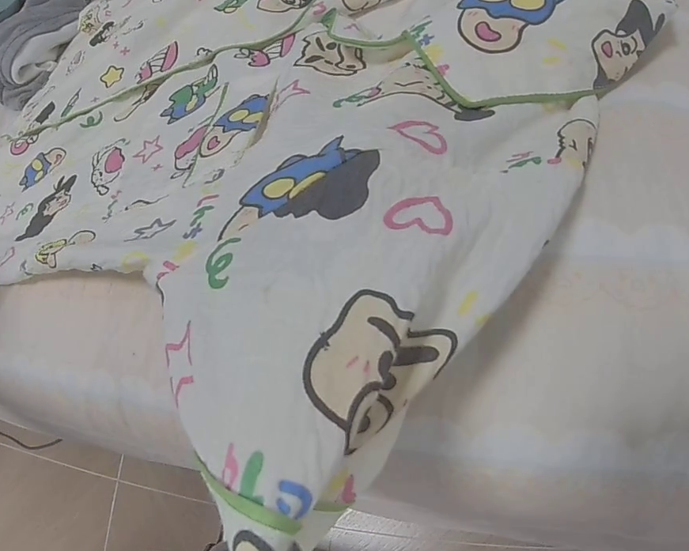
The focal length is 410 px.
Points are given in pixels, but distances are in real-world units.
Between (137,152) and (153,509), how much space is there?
1.941 feet

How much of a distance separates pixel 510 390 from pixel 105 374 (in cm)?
19.3

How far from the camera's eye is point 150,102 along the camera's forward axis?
0.279m

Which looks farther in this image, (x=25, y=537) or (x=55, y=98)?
(x=25, y=537)

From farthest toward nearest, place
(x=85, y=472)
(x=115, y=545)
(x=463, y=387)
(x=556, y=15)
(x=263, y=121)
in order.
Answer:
1. (x=85, y=472)
2. (x=115, y=545)
3. (x=263, y=121)
4. (x=556, y=15)
5. (x=463, y=387)

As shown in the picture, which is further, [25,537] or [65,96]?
[25,537]

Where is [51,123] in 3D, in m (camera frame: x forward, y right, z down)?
(0.327, -0.277, -0.160)

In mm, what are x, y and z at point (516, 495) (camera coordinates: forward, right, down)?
(141, 68, 79)

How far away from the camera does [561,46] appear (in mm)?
172

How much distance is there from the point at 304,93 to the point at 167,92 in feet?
0.467

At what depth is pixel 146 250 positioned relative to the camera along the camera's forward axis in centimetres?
18.2

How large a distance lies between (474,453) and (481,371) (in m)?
0.028

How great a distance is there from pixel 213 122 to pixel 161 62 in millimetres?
139

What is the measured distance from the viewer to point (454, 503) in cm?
15.7

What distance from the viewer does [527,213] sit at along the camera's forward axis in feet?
0.431

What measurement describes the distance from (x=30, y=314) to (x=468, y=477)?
0.274m

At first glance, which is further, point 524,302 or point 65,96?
point 65,96

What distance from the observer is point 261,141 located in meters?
0.186

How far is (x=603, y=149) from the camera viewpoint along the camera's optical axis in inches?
6.43

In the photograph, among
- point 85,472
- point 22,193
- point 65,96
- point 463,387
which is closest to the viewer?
point 463,387

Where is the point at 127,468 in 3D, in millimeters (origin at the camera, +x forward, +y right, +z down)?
(604, -374, 341)

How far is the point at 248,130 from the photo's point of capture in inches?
8.39

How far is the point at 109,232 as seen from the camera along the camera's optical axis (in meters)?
0.214
